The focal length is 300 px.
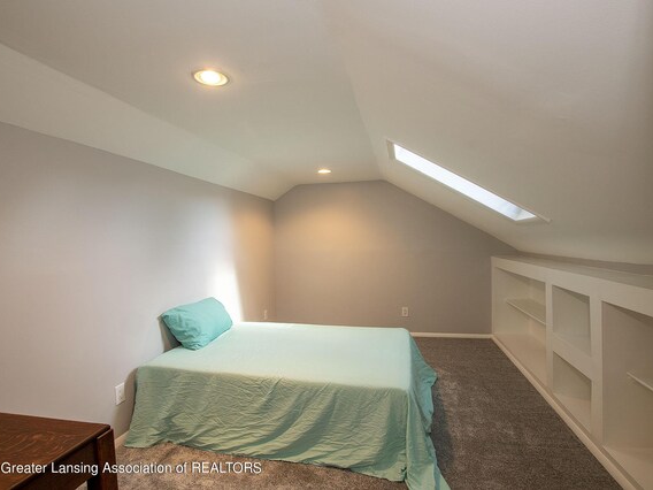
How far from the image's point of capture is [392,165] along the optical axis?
302 cm

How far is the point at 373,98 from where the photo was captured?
1575 mm

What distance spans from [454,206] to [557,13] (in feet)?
9.58

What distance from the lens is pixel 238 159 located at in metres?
2.93

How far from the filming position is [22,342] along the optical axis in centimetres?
149

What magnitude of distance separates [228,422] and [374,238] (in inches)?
113

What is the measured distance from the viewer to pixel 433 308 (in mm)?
4011

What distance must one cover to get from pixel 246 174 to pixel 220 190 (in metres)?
0.34

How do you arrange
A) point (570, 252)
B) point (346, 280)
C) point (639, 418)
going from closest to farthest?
point (639, 418)
point (570, 252)
point (346, 280)

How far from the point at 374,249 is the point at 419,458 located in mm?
2774

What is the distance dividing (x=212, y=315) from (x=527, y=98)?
101 inches

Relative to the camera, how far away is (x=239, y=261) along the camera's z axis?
11.7ft

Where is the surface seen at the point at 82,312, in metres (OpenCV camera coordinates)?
(-1.42, 0.39, 1.77)

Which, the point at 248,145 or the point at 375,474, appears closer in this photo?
the point at 375,474

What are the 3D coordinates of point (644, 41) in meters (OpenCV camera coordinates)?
(0.64, -0.41, 0.59)

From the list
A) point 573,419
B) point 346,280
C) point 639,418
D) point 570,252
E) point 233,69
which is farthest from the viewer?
point 346,280

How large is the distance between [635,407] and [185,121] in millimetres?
3215

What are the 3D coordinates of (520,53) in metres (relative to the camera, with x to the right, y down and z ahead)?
(0.51, -0.51, 0.78)

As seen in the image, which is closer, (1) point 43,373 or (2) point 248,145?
(1) point 43,373

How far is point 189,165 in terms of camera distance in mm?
2588

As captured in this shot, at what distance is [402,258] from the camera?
4.08 meters

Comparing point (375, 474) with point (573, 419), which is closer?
point (375, 474)

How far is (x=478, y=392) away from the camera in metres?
2.54
